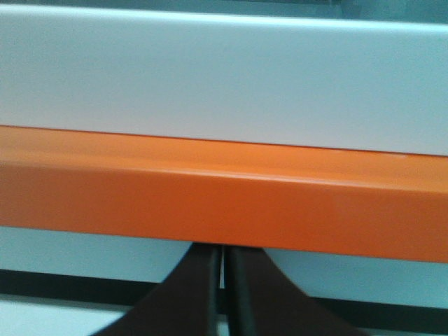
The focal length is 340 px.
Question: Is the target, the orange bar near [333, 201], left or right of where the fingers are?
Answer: Relative to the gripper, the orange bar near [333, 201] is on the right.

